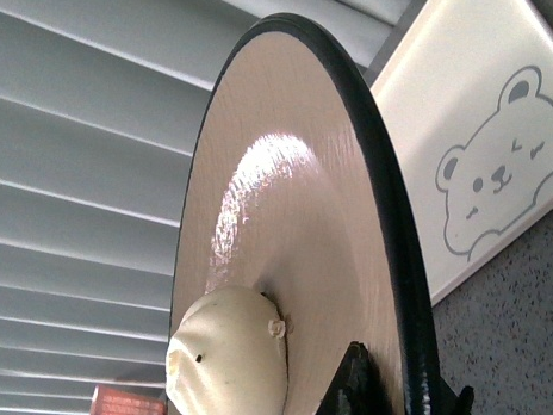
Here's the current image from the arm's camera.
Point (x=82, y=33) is 11 in above the work surface.
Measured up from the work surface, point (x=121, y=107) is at 10 in.
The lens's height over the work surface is 7 in.
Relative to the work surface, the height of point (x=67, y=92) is 12 in.
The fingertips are 5 in off the work surface.
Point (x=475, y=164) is 0 in above the work surface.
